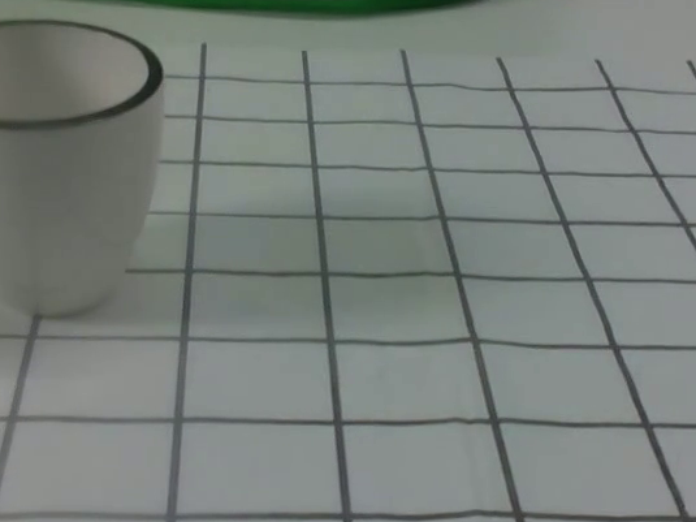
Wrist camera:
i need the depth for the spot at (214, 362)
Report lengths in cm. 37.5 cm
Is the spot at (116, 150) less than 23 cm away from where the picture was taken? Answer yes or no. No
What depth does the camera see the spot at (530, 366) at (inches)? 15.0 in
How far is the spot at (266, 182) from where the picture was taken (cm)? 47.3 cm
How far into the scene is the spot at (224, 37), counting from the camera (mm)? 588 mm
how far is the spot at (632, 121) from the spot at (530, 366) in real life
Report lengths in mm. 197 mm
